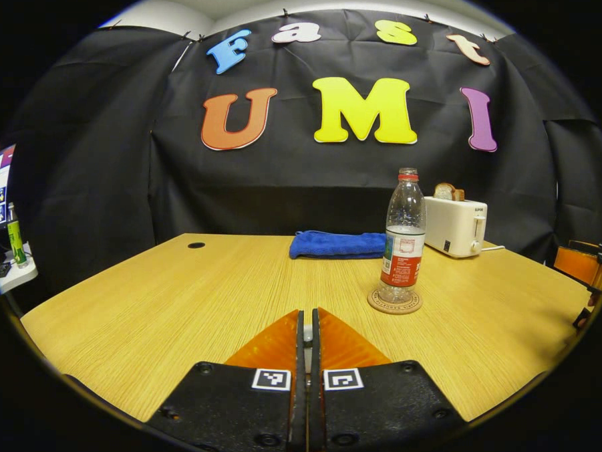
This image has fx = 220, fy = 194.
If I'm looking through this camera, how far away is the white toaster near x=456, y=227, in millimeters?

around 415 mm

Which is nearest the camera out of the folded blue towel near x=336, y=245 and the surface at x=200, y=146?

the folded blue towel near x=336, y=245

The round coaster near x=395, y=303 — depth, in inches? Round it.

around 11 in

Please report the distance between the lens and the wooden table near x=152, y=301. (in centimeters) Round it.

around 26 cm

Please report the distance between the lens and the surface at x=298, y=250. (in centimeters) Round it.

around 51 cm

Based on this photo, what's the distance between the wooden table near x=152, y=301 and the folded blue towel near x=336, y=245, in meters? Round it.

around 0.42 m

